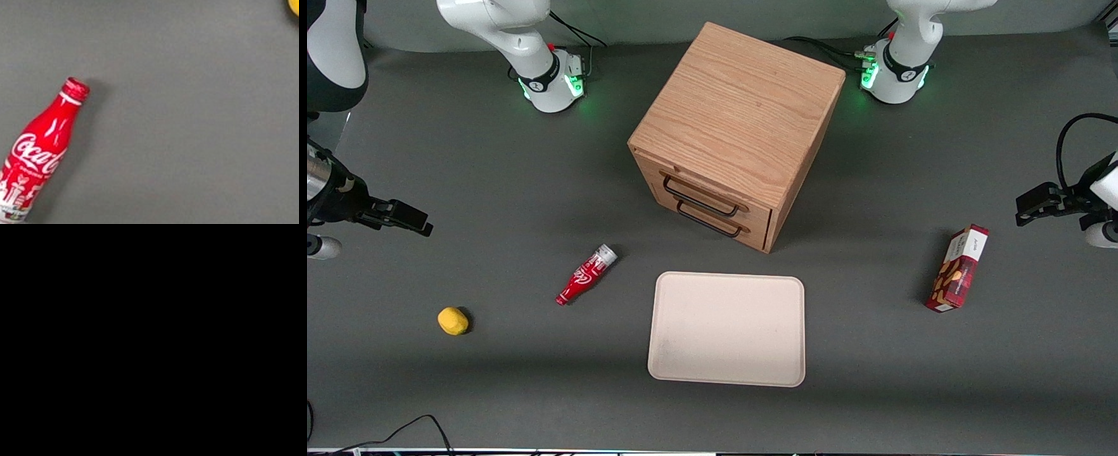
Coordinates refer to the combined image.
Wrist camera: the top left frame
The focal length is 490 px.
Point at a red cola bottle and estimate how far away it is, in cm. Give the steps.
Pixel: (36, 159)
Opposite edges: (14, 142), (56, 168)
Apparent size = √((56 - 14)² + (168 - 142)²) = 49 px
True size ≈ 5.4 cm
Depth = focal length · true size / apparent size = 490 · 5.4 / 49 = 54.0 cm
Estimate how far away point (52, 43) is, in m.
0.561
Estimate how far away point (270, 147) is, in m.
0.576
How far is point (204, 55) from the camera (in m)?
0.562
